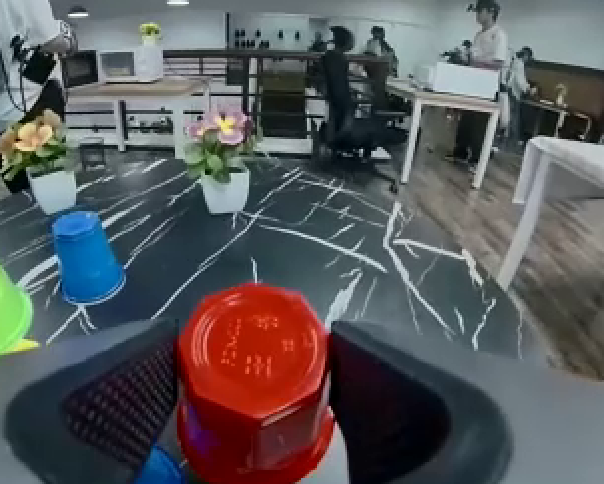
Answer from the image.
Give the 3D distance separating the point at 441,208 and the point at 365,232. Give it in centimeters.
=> 192.9
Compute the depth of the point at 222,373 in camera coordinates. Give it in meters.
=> 0.099
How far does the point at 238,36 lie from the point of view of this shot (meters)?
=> 3.398
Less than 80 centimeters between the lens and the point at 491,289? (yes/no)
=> yes
